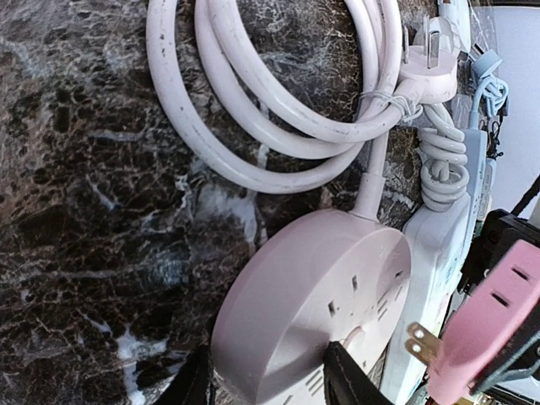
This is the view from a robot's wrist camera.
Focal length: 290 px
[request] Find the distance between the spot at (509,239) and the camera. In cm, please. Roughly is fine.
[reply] Approximately 11 cm.
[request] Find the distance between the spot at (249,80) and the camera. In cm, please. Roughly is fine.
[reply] Approximately 7 cm.
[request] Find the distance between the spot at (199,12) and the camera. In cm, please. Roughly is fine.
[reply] Approximately 6 cm.
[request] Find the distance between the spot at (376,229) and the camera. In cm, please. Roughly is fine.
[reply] Approximately 10 cm.
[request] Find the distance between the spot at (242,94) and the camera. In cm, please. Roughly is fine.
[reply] Approximately 7 cm.
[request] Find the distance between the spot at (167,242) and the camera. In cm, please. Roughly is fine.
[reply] Approximately 8 cm.
